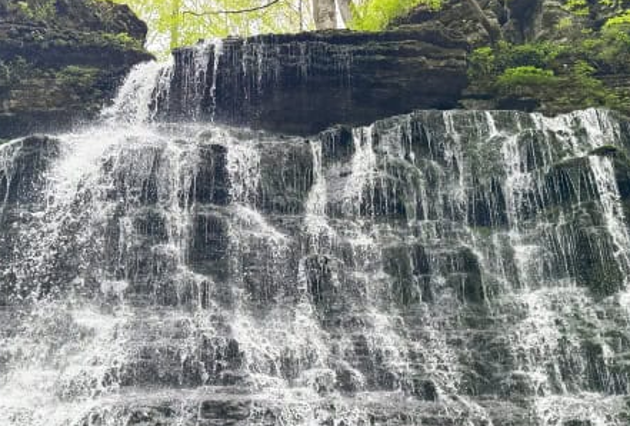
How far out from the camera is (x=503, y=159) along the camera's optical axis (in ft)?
46.5

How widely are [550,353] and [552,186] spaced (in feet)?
12.4

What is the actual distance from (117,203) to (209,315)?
3276 mm

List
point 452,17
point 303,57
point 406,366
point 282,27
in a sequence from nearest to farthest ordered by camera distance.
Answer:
point 406,366
point 303,57
point 452,17
point 282,27

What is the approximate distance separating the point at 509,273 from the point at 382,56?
6.93 m

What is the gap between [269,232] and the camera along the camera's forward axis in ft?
42.9

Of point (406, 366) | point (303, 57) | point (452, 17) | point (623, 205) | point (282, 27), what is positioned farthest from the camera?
point (282, 27)

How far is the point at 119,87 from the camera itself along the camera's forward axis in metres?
17.8

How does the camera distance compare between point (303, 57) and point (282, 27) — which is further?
point (282, 27)

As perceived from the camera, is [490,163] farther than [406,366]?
Yes

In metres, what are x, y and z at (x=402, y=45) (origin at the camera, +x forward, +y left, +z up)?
(17.48, -2.07, 3.99)

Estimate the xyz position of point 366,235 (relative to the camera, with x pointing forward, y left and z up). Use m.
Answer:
(13.12, -0.93, -0.41)

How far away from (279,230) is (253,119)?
4926 millimetres

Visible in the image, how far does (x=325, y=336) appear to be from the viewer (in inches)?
439

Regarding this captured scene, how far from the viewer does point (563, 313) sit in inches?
448

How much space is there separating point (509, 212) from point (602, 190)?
163 cm

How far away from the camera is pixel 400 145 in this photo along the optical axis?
14717 mm

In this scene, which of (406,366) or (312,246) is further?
(312,246)

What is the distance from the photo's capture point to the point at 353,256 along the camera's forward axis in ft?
41.5

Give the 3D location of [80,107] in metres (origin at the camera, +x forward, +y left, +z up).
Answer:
(17.29, 5.67, 2.53)

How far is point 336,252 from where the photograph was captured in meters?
12.7

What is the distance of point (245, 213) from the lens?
13.4m

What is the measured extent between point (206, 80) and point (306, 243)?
6.23 meters
